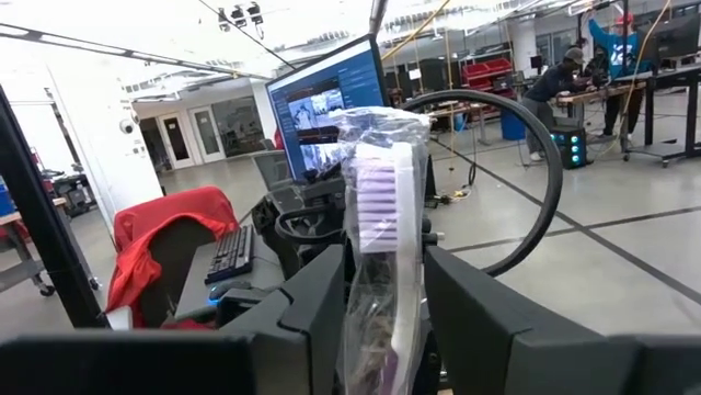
Q1. Up or down, in the image from the gripper's camera, to point the fingers at the toothbrush?
A1. up

